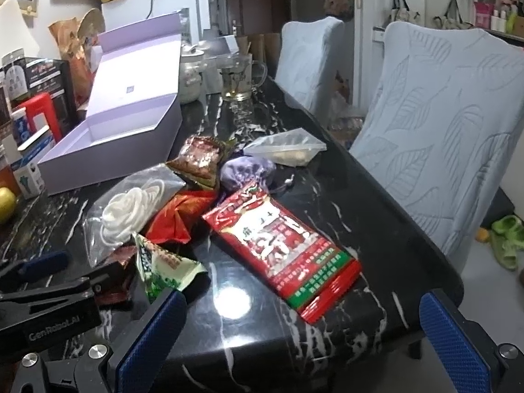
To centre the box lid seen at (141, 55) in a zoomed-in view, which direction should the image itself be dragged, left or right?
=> right
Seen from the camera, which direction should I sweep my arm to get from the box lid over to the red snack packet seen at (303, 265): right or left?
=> right
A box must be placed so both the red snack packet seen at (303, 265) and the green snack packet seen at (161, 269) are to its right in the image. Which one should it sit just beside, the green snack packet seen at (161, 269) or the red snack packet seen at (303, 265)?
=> the green snack packet
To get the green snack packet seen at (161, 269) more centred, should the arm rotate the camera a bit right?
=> no
